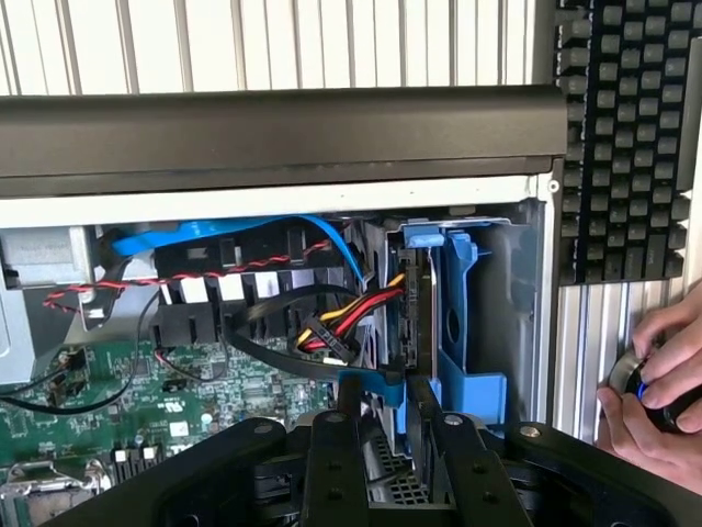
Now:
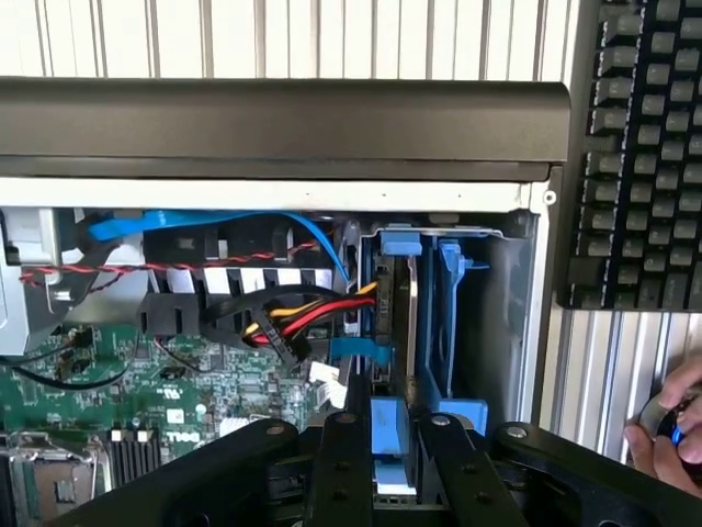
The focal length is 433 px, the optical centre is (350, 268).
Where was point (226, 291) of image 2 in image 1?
[240, 297]
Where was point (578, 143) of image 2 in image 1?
hidden
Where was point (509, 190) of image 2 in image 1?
[519, 182]
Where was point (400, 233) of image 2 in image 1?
[422, 227]
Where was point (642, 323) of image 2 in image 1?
[605, 293]
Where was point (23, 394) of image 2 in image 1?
[11, 426]
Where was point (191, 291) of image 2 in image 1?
[205, 300]
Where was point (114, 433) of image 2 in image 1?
[118, 453]
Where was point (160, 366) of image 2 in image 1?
[161, 380]
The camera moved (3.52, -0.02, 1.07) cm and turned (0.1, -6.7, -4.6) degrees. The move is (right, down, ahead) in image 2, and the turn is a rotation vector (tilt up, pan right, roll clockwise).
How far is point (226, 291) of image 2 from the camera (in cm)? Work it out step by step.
Same point in image 1: (240, 297)
Lens distortion: small
With the camera's turn undone = (240, 297) rotated by (-0.1, 6.7, 4.6) degrees = (291, 290)
Disparity in x = 291 - 226 = 65 px
Pixels from centre = 291 - 350 = -59 px
Depth = (focal length * move right - pixels from centre * move ahead) / disparity = (433 * 3.52 - (-59) * 1.07) / 65 = (1524.16 - (-63.13)) / 65 = 1587.29 / 65 = 24.4 cm
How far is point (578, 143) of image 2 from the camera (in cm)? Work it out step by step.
Same point in image 1: hidden, so can't triangulate
Estimated depth ≈ 31.1 cm
